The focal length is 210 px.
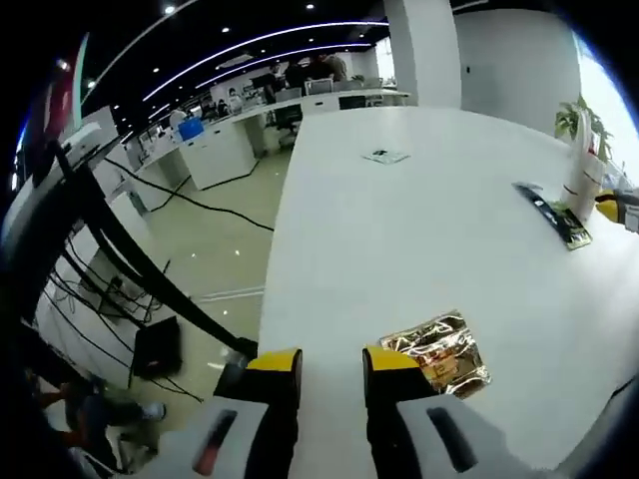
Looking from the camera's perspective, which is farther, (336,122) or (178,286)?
(178,286)

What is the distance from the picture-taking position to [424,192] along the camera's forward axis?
25.1cm

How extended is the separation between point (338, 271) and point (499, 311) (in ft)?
0.484

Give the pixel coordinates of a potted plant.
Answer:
[566,121]

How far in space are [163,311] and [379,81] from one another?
14.796 ft

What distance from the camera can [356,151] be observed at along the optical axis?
15.10 inches

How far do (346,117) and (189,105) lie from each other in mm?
4778

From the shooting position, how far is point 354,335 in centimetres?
14.2

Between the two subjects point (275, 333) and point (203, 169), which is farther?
point (203, 169)

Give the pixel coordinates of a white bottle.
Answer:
[584, 166]

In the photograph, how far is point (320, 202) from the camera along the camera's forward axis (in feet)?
0.878

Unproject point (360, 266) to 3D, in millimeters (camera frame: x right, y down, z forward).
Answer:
(28, 13, 184)

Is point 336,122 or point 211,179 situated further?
point 211,179

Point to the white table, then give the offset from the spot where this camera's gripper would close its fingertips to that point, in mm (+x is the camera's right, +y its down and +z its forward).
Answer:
(399, 230), offset (76, -73, 85)

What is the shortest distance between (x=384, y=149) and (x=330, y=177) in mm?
155

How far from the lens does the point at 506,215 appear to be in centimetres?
19.9

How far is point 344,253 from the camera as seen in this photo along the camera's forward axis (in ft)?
0.650

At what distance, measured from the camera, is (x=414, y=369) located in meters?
0.080

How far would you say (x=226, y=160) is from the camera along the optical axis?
2.191 meters

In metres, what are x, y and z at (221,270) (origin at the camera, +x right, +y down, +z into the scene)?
(-0.733, 0.131, 1.298)
